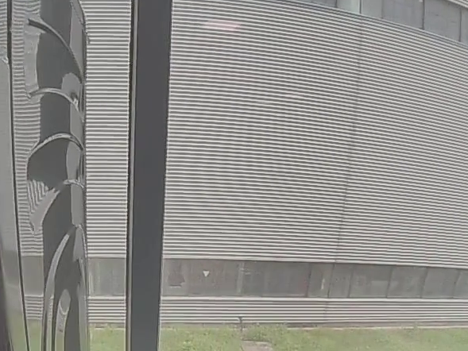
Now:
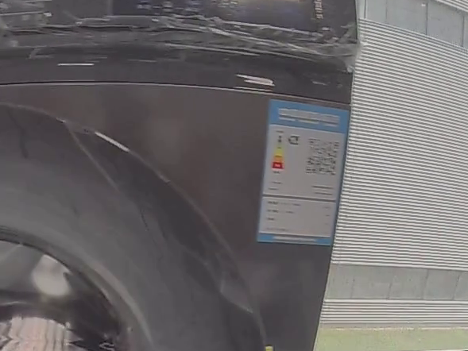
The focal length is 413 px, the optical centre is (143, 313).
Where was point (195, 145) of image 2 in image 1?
out of view
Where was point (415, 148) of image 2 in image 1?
[367, 135]
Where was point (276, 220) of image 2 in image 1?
out of view
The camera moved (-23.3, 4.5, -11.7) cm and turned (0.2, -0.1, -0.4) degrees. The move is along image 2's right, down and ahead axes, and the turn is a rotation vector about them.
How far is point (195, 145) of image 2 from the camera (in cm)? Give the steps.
Same point in image 1: out of view, so can't triangulate
Estimated depth ≈ 28.8 cm
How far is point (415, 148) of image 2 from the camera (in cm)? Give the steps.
Same point in image 1: (367, 135)
Lens distortion: too large to triangulate
Estimated depth ≈ 104.2 cm
